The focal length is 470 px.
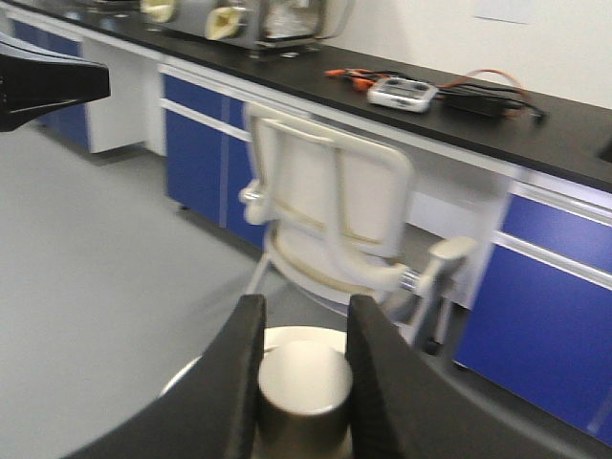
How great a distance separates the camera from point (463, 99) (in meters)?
1.371

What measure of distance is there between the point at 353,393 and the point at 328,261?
3.205 ft

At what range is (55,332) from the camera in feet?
4.967

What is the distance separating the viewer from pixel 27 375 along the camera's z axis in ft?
4.458

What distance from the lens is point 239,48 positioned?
6.283 feet

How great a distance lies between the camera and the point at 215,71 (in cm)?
168.8

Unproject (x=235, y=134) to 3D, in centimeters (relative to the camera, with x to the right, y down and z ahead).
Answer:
(-24.8, -29.0, 173.7)

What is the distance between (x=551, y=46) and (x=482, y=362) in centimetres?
108.9

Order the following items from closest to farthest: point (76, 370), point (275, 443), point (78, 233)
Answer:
1. point (275, 443)
2. point (76, 370)
3. point (78, 233)

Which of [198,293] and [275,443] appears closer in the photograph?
[275,443]

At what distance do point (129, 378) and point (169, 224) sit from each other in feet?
2.912

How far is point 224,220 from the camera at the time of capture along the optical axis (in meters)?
1.960

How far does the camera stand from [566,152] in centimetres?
115.0

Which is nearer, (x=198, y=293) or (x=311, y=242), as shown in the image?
(x=311, y=242)

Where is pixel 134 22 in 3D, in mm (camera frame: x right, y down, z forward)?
(-787, -891, 2230)

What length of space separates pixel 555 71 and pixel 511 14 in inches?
9.86

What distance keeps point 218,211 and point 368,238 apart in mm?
1113

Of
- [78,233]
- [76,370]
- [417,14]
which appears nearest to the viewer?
[76,370]

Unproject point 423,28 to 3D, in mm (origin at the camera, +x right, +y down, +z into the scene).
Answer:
(474, -736, 1891)

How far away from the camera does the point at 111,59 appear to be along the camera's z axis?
2.408 m

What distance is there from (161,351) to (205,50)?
111.9 centimetres

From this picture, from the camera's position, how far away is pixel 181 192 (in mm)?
2099
